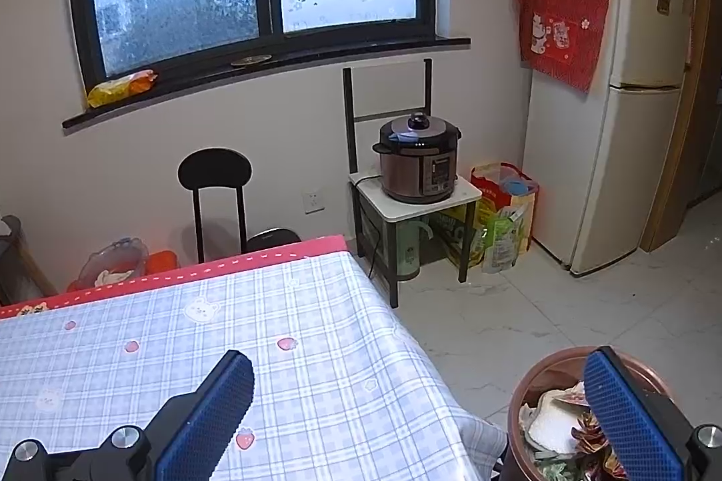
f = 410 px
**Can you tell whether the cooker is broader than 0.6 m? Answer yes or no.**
No

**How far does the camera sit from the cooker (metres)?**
1.30 m

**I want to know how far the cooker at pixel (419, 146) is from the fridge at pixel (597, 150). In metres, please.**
0.68 m

